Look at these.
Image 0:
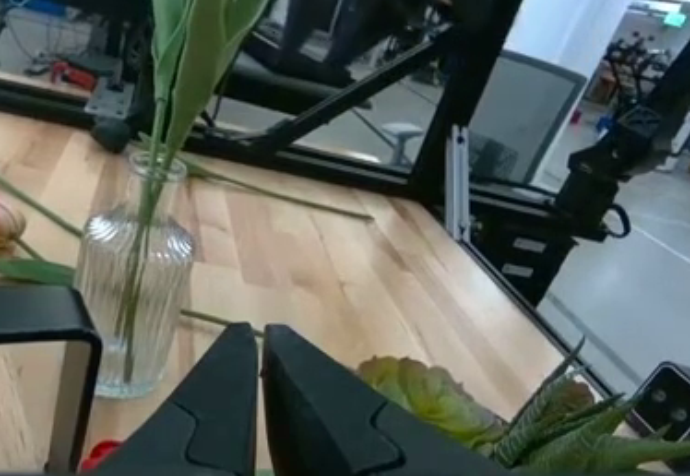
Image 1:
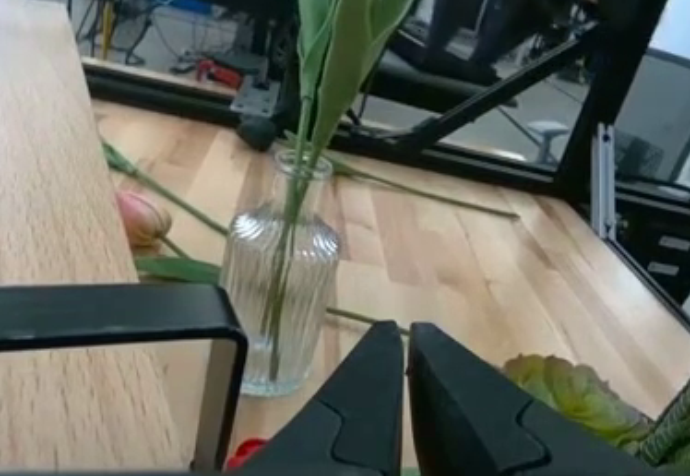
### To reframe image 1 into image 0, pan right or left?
right

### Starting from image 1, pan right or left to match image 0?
right

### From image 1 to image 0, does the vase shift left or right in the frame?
left

